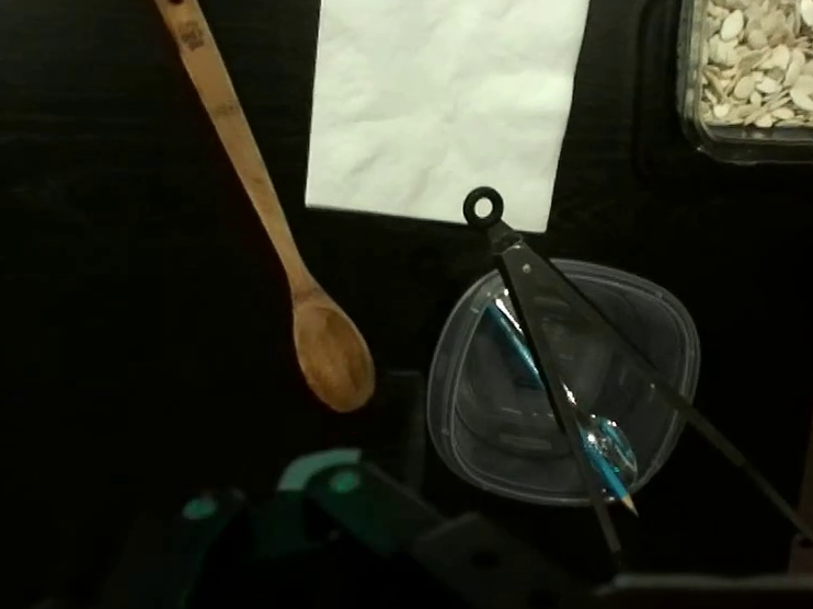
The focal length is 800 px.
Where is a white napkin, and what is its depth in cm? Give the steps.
Position in the image: (446, 78)
Opposite edges: (314, 70), (571, 102)
Size in the image = √((571 − 314)² + (102 − 70)²) = 259 px
Actual size ≈ 16.8 cm
Distance = focal length × actual size ÷ size in the image = 800 × 16.8 ÷ 259 = 51.9 cm
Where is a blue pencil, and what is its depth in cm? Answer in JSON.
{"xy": [606, 472], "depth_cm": 52.3}
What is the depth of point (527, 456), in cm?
56.5
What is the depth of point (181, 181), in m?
0.507
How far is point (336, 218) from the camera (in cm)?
52.9
